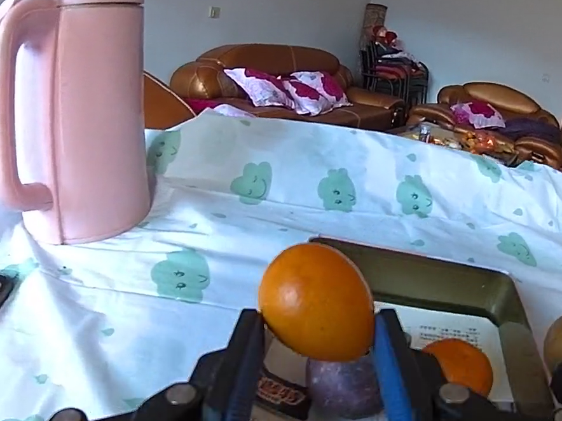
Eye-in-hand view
### Sweeping your gaze from the left side of the picture, which of the small orange at 313,293 or the pink kettle would you notice earlier?
[A] the small orange
[B] the pink kettle
B

### Suppose a tracker confused the two and placed the pink kettle at the small orange at 313,293's location. In the image, is its error toward the right or left?
[A] right
[B] left
A

### If I tell someone to run a cable straight from the camera to one object, which needs more cable, the small orange at 313,293 or the pink kettle?
[A] the small orange
[B] the pink kettle
B

### If a fog effect that thickens with distance were added to this image, which of the pink kettle or the small orange at 313,293 would stay more clearly visible?
[A] the small orange
[B] the pink kettle
A

